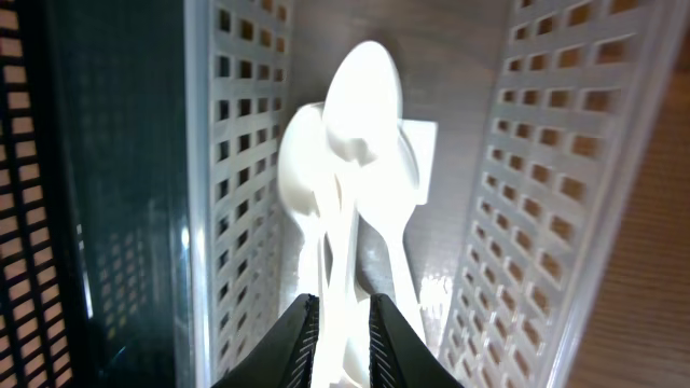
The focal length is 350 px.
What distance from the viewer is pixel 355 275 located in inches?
8.10

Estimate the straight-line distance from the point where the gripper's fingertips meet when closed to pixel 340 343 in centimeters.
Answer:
10.6

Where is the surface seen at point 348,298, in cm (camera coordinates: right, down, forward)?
(0.4, 5.9, 19.5)

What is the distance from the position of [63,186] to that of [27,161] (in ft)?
0.08

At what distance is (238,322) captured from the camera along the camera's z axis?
0.510 feet

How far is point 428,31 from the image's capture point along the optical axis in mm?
169

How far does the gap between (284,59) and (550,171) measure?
12.6cm

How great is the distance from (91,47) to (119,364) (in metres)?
0.20

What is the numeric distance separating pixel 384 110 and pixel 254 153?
0.06m

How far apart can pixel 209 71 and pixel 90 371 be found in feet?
0.79

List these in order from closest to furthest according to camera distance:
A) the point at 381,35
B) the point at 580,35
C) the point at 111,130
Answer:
the point at 580,35, the point at 381,35, the point at 111,130

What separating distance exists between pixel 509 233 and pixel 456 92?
2.96 inches

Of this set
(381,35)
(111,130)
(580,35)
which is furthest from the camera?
(111,130)

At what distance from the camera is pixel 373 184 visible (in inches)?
7.00

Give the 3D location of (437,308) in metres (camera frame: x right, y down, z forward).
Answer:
(0.058, 0.070, 0.211)

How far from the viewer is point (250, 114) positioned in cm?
13.9

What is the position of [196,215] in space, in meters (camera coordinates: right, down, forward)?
(-0.047, 0.007, 0.114)

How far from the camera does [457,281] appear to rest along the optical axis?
0.20m

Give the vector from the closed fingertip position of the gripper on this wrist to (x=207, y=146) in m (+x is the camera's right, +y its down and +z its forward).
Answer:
(-0.042, -0.049, 0.014)

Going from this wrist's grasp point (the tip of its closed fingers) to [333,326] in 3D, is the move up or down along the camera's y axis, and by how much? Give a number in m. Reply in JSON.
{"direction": "down", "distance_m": 0.038}

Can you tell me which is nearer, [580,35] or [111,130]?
[580,35]

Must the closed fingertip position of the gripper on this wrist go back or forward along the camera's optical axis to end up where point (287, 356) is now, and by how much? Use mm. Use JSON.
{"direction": "back", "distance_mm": 34}

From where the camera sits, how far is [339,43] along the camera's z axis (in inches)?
6.86

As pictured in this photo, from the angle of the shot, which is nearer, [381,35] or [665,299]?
[381,35]

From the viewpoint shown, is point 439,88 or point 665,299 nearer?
point 439,88

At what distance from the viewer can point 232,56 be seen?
0.391 ft

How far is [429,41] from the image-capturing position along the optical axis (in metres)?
0.17
